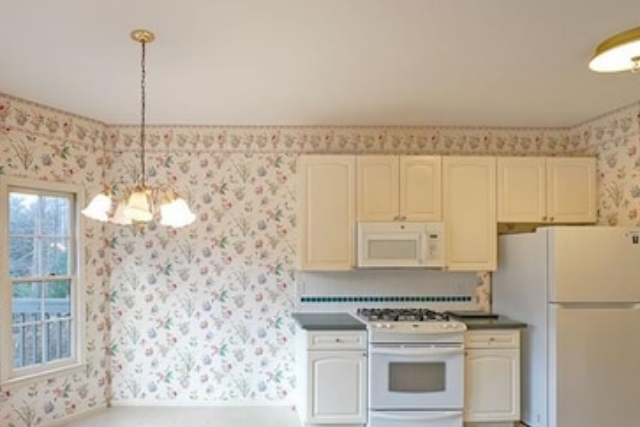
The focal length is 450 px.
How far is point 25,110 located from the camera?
10.6 ft

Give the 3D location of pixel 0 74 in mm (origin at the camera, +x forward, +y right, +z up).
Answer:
(2771, -2126, 917)

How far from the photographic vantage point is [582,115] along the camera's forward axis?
14.0 ft

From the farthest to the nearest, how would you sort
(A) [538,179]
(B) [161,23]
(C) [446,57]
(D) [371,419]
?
(A) [538,179], (D) [371,419], (C) [446,57], (B) [161,23]

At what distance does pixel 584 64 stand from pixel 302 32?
1.81 m

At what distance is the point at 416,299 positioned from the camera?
14.1 feet

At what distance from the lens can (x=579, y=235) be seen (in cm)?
369

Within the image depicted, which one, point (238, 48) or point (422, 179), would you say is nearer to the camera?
point (238, 48)

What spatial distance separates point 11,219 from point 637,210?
4.90 m

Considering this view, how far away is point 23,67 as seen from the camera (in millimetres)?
2693

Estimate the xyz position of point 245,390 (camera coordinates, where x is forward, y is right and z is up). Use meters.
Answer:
(3.93, -0.70, -1.65)

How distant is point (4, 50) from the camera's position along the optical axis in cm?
245

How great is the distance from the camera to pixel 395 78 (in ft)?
10.6

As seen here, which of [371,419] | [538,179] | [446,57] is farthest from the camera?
[538,179]

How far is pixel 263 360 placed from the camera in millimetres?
3987

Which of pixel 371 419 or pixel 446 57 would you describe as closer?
pixel 446 57

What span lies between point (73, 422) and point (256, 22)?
10.9 ft

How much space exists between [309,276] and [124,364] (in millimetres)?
1893

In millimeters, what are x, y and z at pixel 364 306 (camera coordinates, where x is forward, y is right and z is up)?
(4214, 372, -882)

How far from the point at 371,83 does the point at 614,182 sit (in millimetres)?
2367

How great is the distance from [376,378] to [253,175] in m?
2.05

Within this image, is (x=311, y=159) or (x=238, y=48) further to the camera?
(x=311, y=159)

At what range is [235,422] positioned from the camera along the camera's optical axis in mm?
3540
